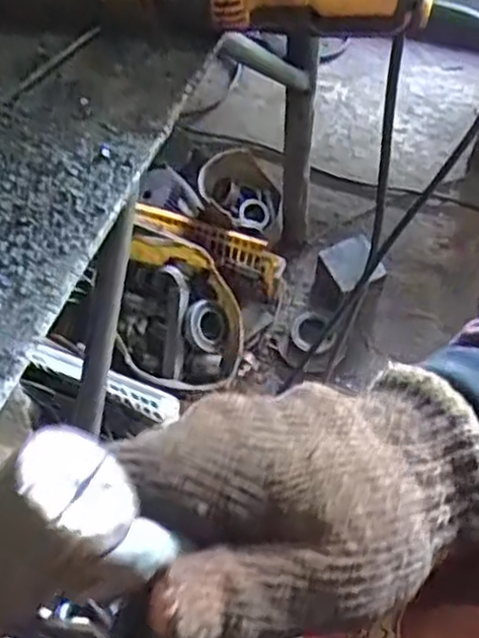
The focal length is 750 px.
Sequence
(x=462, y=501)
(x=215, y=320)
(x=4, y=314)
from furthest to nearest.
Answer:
1. (x=215, y=320)
2. (x=4, y=314)
3. (x=462, y=501)

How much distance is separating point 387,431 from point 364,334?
118.6 centimetres

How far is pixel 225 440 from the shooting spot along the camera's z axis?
213mm

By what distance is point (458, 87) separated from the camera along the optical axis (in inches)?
65.46

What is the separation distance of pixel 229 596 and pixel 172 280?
1063 millimetres

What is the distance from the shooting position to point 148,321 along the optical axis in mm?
1256

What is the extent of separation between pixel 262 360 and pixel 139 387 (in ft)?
1.097

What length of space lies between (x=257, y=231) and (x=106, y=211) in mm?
904

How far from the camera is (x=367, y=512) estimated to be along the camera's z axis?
0.211m

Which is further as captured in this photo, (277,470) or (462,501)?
(462,501)

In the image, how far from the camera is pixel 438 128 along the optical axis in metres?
1.627

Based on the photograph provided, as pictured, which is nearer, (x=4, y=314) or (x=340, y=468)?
(x=340, y=468)

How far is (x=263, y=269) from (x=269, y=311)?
7.8 centimetres

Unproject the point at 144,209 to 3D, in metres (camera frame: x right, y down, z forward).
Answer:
(-0.174, -0.198, 1.409)

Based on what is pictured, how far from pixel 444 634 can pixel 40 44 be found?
511mm

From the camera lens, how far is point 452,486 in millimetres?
239

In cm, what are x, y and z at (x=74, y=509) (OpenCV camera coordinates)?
(-3.4, 3.9, 15.0)

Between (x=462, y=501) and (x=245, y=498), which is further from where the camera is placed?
(x=462, y=501)

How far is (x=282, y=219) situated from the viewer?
143.8 centimetres

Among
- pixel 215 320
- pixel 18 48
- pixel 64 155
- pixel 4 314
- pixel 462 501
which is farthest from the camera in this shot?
pixel 215 320

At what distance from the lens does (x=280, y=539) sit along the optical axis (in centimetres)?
20.9

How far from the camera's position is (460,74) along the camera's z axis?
65.37 inches

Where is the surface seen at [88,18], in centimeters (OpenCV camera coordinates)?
(-11.8, -23.4, 62.0)
